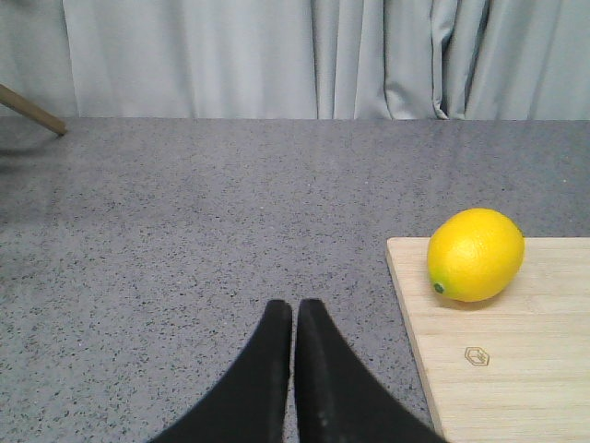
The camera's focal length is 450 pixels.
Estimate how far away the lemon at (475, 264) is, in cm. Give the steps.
Actual size ≈ 7.4 cm
Edge pixels: (475, 208), (475, 301)
Size in pixels = 301 − 208 = 93 px
Distance = focal length × actual size ÷ size in pixels = 450 × 7.4 ÷ 93 = 35.8 cm
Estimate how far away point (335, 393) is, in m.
0.072
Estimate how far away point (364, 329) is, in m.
0.372
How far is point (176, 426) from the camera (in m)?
0.064
